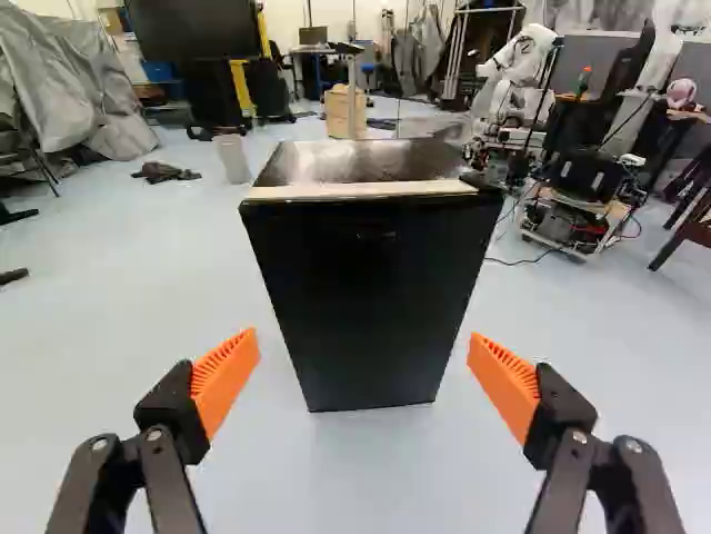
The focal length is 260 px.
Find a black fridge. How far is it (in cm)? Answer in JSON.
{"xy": [367, 300], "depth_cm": 60.4}
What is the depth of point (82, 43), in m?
2.53
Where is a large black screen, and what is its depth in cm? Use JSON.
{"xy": [190, 28], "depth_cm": 292.6}
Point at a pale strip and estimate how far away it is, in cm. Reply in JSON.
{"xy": [356, 191], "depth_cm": 48.8}
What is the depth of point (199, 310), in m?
1.34
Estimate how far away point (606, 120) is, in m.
1.95
